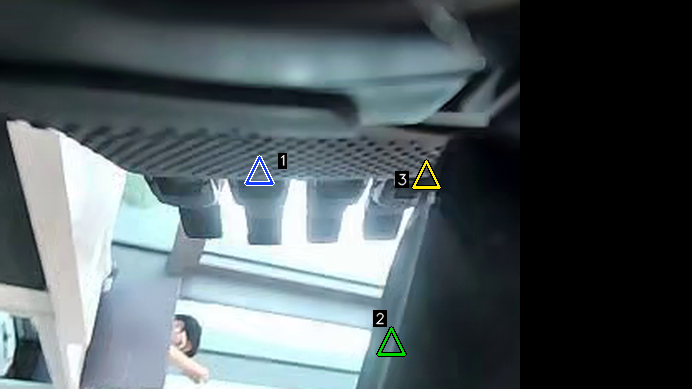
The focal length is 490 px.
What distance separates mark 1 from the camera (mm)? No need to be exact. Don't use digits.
eighty-six millimetres
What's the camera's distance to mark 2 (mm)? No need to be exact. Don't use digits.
sixty-two millimetres
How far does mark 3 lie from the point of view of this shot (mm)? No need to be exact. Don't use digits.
eighty millimetres
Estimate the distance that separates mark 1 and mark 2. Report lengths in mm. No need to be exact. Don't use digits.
thirty-seven millimetres
